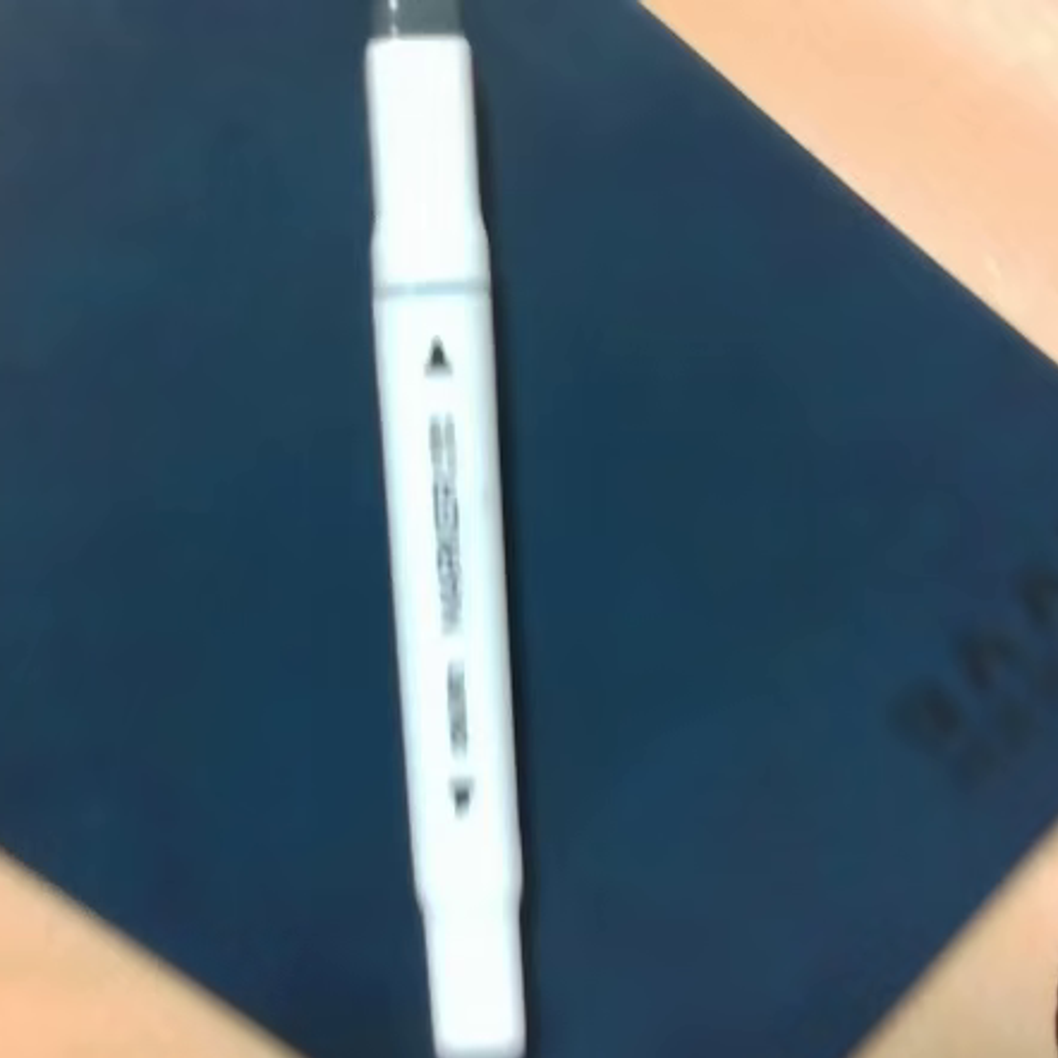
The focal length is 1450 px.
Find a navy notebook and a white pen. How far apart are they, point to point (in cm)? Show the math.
Navy notebook: pixel (84, 479), depth ≈ 20.5 cm
White pen: pixel (446, 551), depth ≈ 19.1 cm
Offset in the image plane ≈ 5.2 cm
Depth offset = 20.5 - 19.1 = 1.4 cm
Straight-line distance = √(offset in the image plane² + depth offset²) = √(5.2² + 1.4²) = 5.4 cm
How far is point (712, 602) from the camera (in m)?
0.210
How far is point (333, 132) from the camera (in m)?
0.196
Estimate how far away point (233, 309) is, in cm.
20.0
